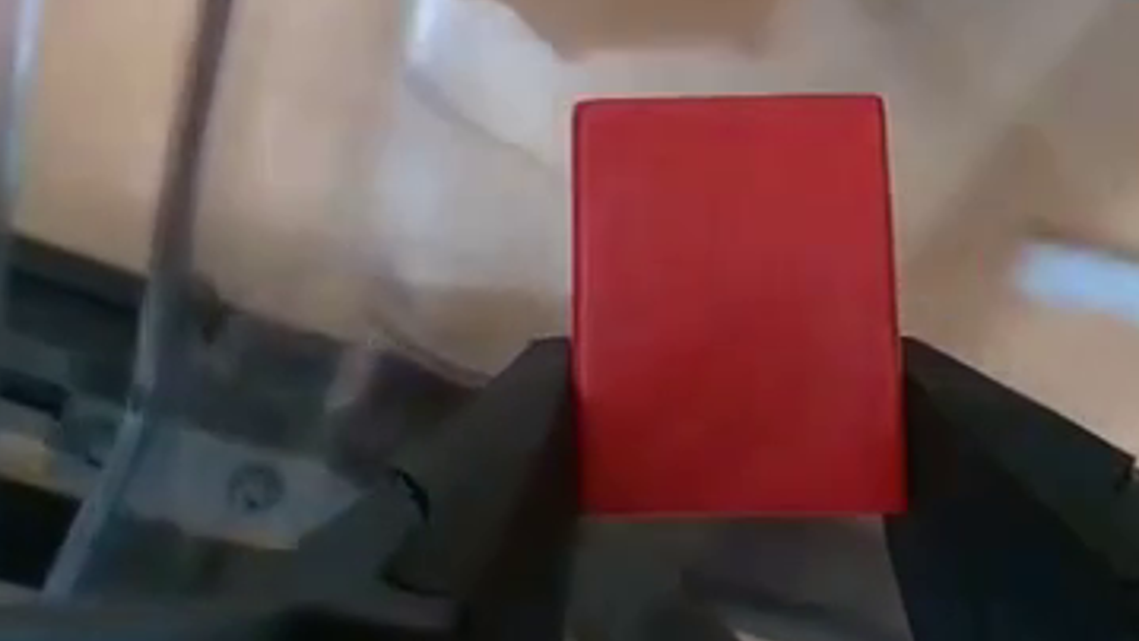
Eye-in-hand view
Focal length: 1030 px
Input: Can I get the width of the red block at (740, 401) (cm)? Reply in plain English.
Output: Roughly 2.8 cm.
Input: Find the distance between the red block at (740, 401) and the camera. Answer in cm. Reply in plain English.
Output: Roughly 8.8 cm.
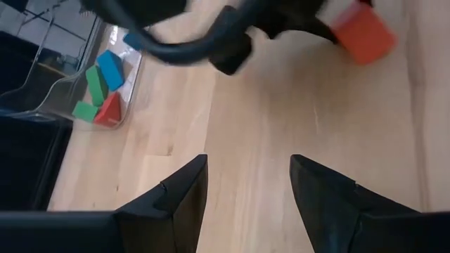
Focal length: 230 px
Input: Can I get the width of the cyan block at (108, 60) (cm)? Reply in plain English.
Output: Roughly 3.5 cm.
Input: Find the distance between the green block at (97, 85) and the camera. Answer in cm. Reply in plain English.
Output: Roughly 38.4 cm.
